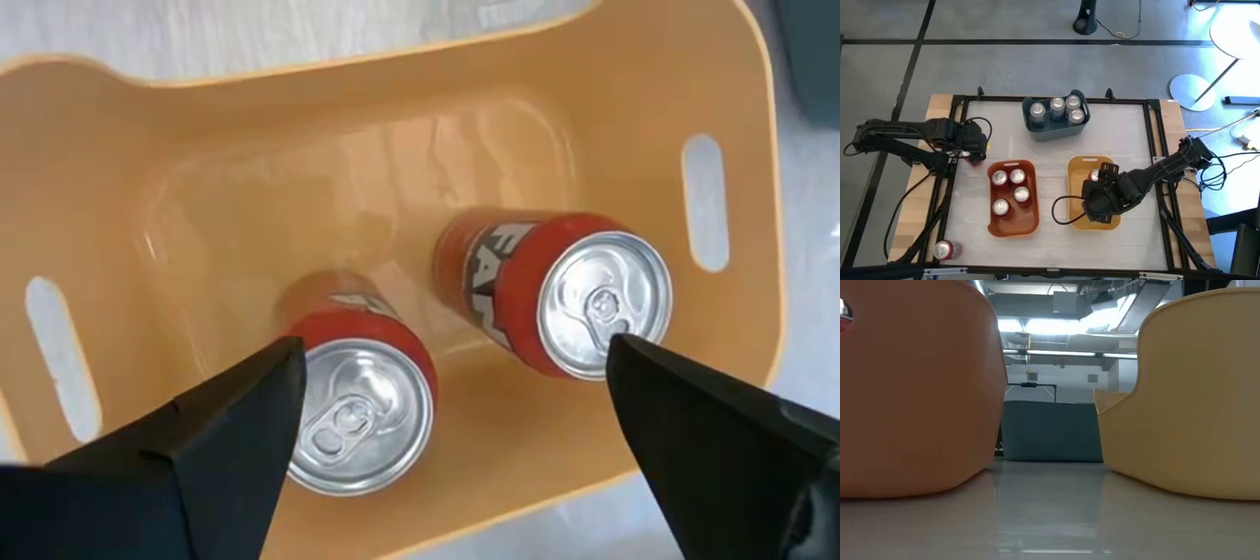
the yellow bin at (x=75, y=203) from gripper fingertips (centimeters): 17.1
